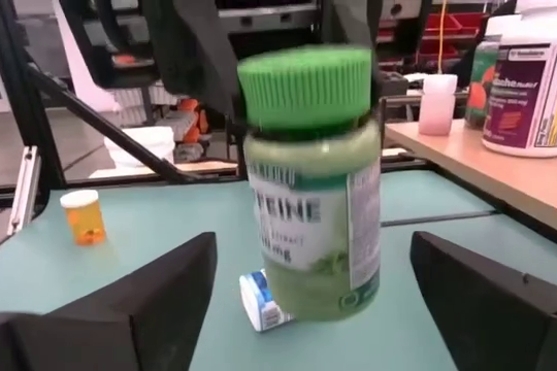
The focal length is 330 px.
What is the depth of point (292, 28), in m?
0.17
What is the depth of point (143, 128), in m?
2.36
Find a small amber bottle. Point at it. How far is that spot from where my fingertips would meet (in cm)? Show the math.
Where the fingertips would meet: at (313, 243), depth ≈ 10.9 cm
Small amber bottle: at (85, 217), depth ≈ 44.6 cm
Forward = object depth − fingertip depth = 44.6 − 10.9 = 33.7 cm
Right of the fingertips ≈ -27.4 cm
Down from the fingertips ≈ 2.3 cm
Straight-line distance = √(forward² + right² + down²) = √(33.7² + (-27.4)² + 2.3²) = 43.5 cm
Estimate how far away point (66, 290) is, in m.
0.37
